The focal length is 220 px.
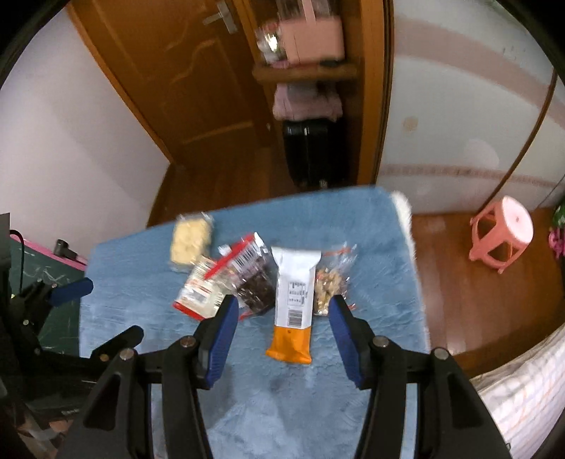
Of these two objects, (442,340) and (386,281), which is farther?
(442,340)

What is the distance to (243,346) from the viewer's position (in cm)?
24.3

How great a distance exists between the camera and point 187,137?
124.3cm

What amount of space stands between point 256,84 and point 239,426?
1319 millimetres

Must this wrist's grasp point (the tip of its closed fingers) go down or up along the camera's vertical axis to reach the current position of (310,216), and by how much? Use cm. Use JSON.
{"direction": "up", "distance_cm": 7.2}

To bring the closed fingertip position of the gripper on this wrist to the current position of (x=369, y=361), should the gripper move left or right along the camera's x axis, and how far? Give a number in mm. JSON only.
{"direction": "right", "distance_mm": 34}

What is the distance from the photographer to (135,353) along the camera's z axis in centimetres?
6.8

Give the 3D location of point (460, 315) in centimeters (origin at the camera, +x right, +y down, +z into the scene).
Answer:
(82.5, 33.8, 71.1)

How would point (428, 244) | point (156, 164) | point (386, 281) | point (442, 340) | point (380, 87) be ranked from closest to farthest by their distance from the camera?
point (386, 281) < point (380, 87) < point (442, 340) < point (428, 244) < point (156, 164)

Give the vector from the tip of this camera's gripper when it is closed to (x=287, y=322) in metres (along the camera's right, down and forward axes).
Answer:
(0.003, 0.048, 0.090)

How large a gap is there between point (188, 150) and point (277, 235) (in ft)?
4.636

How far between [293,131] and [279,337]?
0.822 metres

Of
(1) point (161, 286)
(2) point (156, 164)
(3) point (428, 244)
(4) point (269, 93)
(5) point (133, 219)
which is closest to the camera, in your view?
(1) point (161, 286)

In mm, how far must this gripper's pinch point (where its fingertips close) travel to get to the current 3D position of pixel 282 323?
103

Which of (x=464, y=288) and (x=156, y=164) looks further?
(x=156, y=164)

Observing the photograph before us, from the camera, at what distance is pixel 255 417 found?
0.658 ft

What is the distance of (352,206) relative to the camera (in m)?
0.291

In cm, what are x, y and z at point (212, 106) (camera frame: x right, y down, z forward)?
(-41.9, -80.5, 104.5)

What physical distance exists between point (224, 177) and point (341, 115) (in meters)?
0.848

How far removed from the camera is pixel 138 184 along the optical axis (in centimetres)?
111.0

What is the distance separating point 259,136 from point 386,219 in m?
1.237

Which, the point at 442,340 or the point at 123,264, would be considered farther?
the point at 442,340

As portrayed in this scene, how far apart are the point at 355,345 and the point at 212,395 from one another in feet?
0.802

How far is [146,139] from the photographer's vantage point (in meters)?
1.133

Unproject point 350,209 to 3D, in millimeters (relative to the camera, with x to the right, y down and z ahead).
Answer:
(93, -46, 290)

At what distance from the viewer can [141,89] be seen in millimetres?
830

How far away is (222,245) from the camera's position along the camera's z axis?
0.308 m
